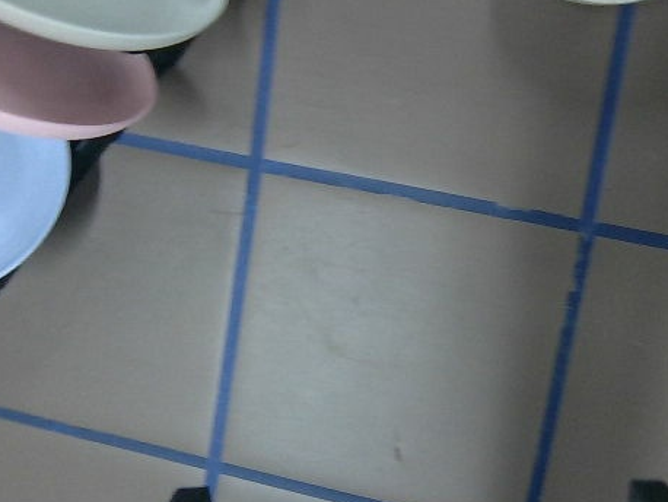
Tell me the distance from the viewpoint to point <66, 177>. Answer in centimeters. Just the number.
48.4
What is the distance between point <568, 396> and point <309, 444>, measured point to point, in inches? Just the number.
7.7
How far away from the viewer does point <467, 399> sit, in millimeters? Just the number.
494
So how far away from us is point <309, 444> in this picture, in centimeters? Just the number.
51.9
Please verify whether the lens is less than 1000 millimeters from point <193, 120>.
yes
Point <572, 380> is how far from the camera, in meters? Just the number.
0.479
